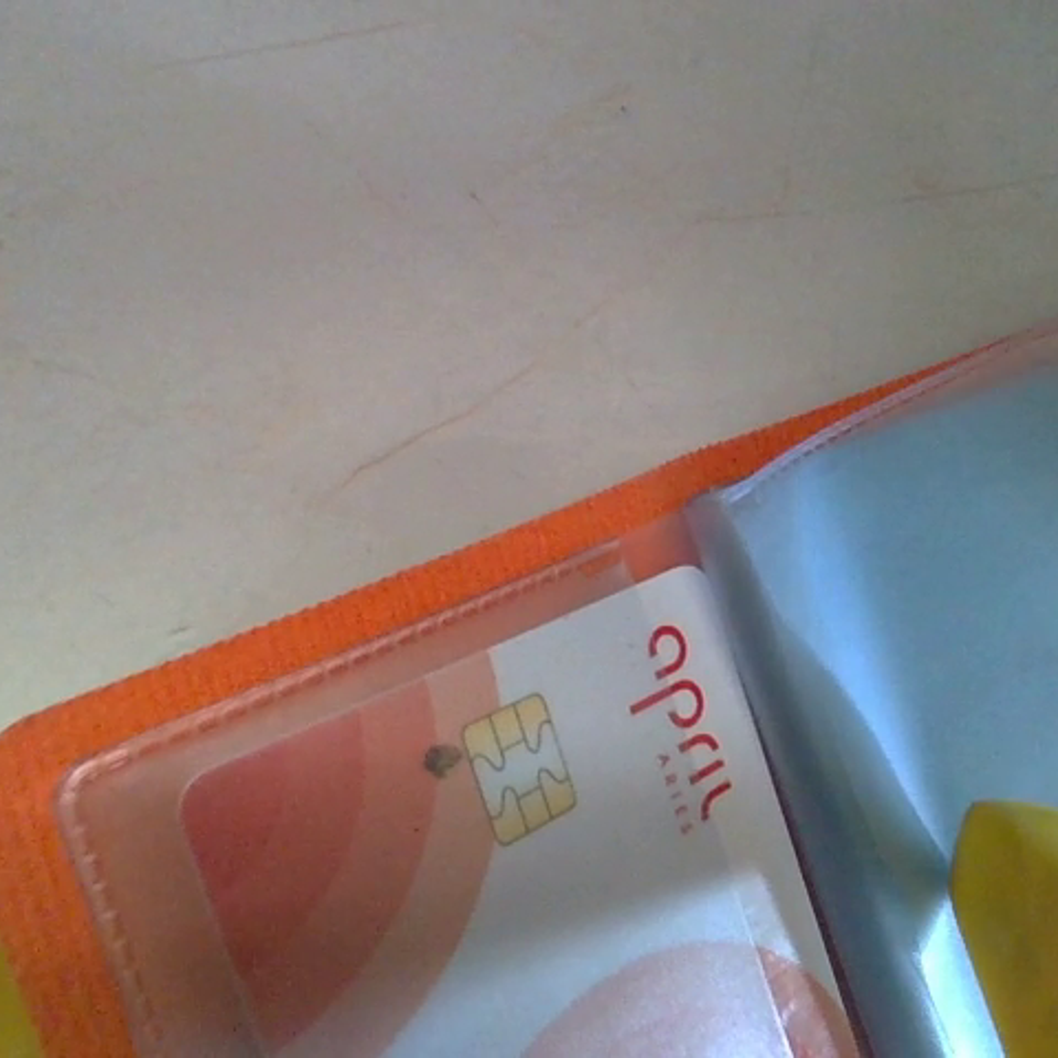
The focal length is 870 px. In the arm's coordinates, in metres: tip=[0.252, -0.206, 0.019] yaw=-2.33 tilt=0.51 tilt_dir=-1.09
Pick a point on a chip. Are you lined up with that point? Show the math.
Chip: at (521, 770)
Spot straight below the gripper: (548, 850)
Gap right in the image ≈ -0.003 m
Gap up in the image ≈ 0.009 m
Image right, in the arm's axes = (cos(yaw), sin(yaw)) = (cos(-2.33), sin(-2.33)) = (-0.688, -0.725)
Image up, in the arm's axes = (-sin(yaw), cos(yaw)) = (0.725, -0.688)
Move = gap right × image right + gap up × image up = -0.003 × (-0.688, -0.725) + 0.009 × (0.725, -0.688) = (0.009, -0.004) m
Target = tip + move = (0.252, -0.206) + (0.009, -0.004) = (0.261, -0.210) m
Distance to move = √(0.009² + (-0.004)²) = 0.010 m
Lined up (within 0.02 m)? 0.010 < 0.02, so yes
